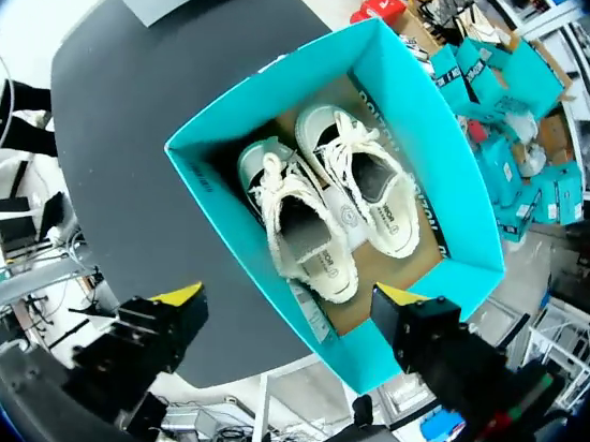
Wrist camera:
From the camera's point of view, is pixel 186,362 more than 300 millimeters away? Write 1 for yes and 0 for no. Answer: 1
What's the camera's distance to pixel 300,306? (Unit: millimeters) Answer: 261 millimeters
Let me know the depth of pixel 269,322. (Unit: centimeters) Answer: 38.0 centimeters
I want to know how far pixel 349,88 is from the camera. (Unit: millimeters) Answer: 320 millimeters
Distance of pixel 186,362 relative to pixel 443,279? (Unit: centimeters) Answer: 55.5 centimeters
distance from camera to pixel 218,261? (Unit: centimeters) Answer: 36.1 centimeters
